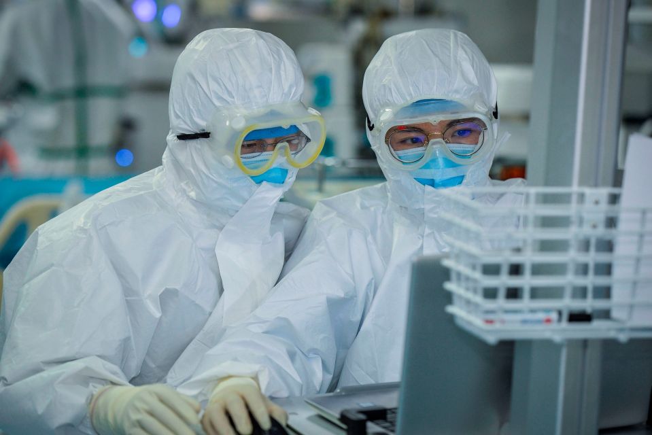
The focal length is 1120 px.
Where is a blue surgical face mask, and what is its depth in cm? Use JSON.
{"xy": [436, 170], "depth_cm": 153.8}
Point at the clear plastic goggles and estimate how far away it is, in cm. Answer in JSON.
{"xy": [435, 132], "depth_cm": 155.3}
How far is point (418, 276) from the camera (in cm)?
110.0
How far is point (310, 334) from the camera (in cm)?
145.7
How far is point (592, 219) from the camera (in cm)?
104.7
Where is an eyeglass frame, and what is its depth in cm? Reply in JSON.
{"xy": [435, 132], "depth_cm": 155.3}
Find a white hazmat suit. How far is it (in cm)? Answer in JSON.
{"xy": [355, 249], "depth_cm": 154.8}
